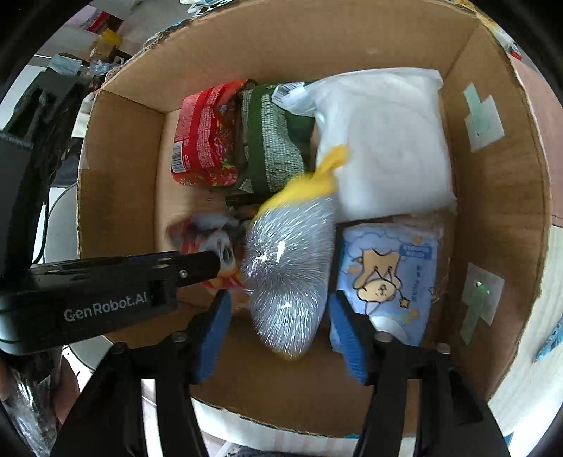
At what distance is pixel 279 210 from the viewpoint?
118 millimetres

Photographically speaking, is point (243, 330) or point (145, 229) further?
point (145, 229)

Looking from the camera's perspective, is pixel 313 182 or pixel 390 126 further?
pixel 313 182

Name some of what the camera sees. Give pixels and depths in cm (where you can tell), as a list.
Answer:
- box [116, 169]: 17.2 cm
- white bag [384, 141]: 9.3 cm
- blue pack [387, 274]: 12.2 cm
- clear bag [289, 267]

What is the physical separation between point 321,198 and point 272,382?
0.12m

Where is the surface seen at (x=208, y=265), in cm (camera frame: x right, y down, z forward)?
(-4.4, 1.7, 13.0)

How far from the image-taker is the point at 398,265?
119 millimetres

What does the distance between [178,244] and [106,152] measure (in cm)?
13.3

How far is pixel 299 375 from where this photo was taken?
0.428 feet

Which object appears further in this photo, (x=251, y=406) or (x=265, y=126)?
(x=265, y=126)

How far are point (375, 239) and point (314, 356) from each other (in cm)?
10.2

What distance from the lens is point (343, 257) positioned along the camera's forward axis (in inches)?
5.29

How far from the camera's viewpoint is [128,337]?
5.80 inches

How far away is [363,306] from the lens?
0.423 ft

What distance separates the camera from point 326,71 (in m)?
0.14

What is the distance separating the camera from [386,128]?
0.297 ft

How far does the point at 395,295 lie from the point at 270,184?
108mm

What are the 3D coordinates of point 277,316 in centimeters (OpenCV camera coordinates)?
(-0.2, 4.7, 12.5)
